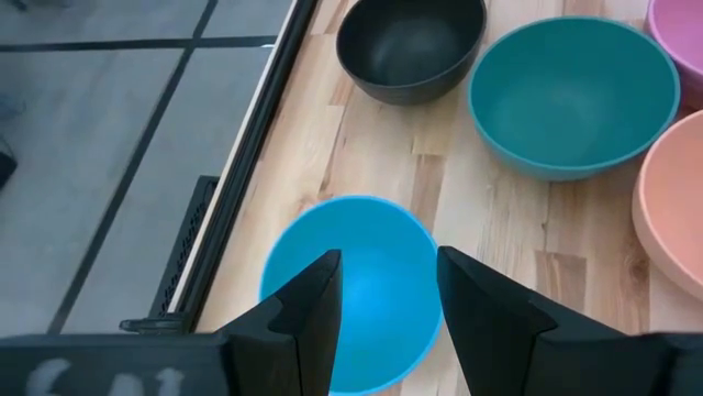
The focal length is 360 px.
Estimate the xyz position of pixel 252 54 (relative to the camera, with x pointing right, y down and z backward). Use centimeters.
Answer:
(-53.6, -76.7, -185.0)

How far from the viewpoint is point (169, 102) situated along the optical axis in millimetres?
1891

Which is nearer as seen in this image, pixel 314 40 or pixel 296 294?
pixel 296 294

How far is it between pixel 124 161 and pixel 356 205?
6.340 feet

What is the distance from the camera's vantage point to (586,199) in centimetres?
31.5

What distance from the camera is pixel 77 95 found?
2.178 metres

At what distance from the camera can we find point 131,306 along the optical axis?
146.1 centimetres

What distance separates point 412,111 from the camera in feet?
1.323

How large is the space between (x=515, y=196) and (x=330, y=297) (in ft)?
0.983

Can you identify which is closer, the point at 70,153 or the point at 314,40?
the point at 314,40

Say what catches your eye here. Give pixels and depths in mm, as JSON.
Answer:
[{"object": "pink bowl", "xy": [680, 26], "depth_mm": 330}]

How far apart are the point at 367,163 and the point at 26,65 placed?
128.86 inches

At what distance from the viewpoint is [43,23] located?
105.34 inches

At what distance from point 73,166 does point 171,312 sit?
206.8 cm

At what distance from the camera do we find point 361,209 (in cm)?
30.4

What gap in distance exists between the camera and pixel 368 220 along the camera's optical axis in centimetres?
31.1

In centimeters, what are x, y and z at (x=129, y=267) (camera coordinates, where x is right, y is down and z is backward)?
(-98.6, 28.9, -154.1)

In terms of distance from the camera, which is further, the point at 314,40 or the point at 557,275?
the point at 314,40
